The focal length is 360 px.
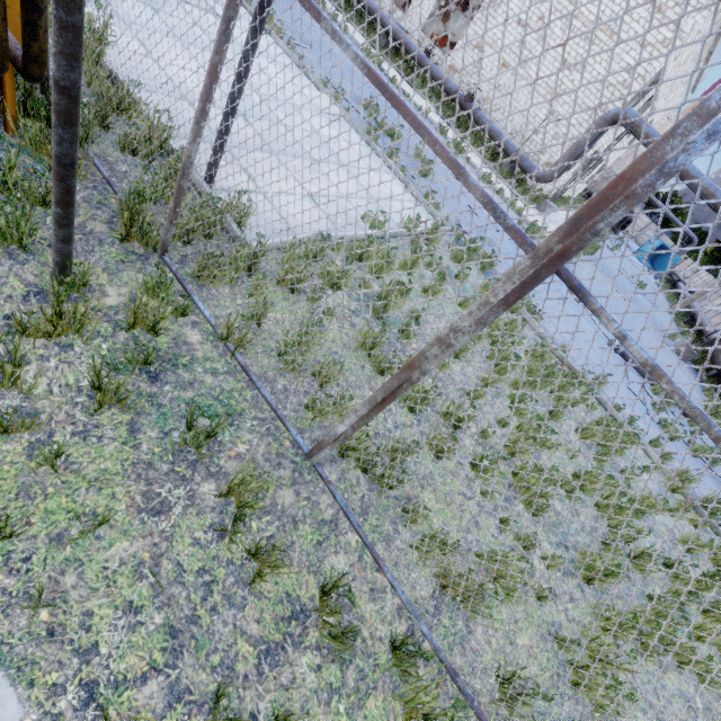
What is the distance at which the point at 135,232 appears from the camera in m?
3.39

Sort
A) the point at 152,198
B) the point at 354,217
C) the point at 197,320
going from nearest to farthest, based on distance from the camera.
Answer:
1. the point at 197,320
2. the point at 152,198
3. the point at 354,217

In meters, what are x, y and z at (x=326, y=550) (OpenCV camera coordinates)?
(-0.27, 1.48, 2.82)

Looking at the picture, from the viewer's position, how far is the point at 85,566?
202cm

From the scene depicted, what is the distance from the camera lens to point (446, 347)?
2.06 metres

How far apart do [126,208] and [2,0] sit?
1503 millimetres

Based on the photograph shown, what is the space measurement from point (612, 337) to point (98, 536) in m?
14.6

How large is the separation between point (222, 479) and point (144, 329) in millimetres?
1421

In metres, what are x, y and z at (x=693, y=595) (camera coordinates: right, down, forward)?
(4.64, 3.27, 5.02)

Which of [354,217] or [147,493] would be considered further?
[354,217]

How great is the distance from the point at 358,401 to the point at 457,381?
1988mm

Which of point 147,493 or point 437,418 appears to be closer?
point 147,493

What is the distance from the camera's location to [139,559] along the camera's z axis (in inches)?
85.3

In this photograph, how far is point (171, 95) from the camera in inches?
212

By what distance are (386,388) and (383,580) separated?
1.75 meters

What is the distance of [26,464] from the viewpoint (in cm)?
201

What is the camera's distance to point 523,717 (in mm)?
2730

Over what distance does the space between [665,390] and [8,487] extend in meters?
3.37

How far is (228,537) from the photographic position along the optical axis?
8.18 feet

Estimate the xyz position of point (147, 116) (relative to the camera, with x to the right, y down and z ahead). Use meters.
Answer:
(-2.68, -3.06, 4.52)

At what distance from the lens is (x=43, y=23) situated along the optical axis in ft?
7.46

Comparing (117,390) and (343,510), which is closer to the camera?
(117,390)

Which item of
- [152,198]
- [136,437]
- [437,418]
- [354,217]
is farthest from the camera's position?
[354,217]
